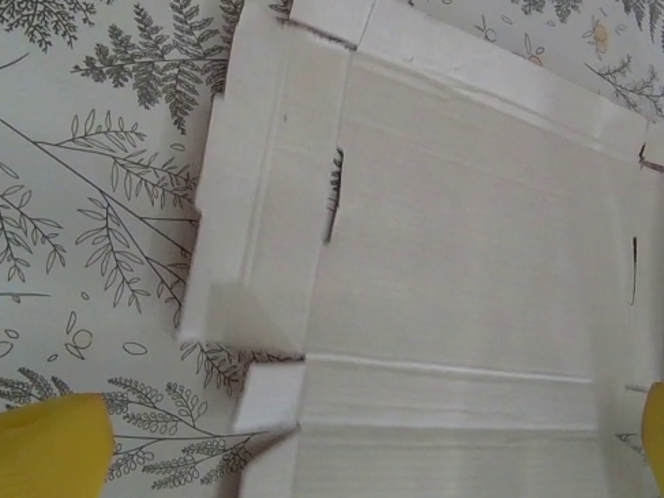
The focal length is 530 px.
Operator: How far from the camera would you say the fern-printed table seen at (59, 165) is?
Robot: 17.7 cm
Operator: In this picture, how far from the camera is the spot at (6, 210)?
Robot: 17.1 cm
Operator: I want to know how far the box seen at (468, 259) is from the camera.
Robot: 24.8 cm
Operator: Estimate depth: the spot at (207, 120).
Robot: 19.8 cm
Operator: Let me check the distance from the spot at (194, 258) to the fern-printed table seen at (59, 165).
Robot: 5.3 cm
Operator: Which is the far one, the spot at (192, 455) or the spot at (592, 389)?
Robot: the spot at (592, 389)
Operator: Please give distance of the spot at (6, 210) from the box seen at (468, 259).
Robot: 18.4 cm
